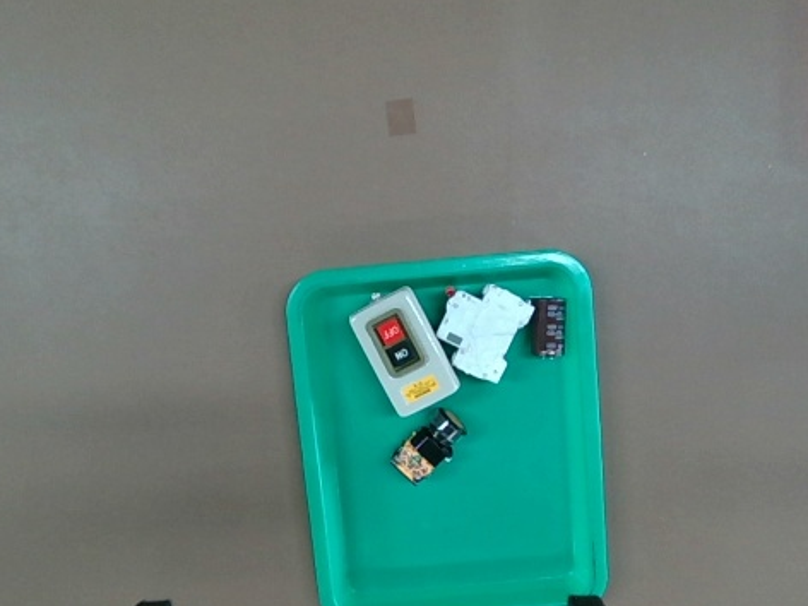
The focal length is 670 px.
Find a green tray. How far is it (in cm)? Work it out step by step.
Position in the image: (497, 536)
Edges: (303, 453), (600, 429)
Apparent size = √((600 - 303)² + (453 - 429)²) = 298 px
Real size ≈ 26.5 cm
Depth = focal length × real size / apparent size = 670 × 26.5 / 298 = 59.6 cm
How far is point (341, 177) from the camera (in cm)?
58.6
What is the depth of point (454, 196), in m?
0.587
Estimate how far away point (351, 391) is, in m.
0.608
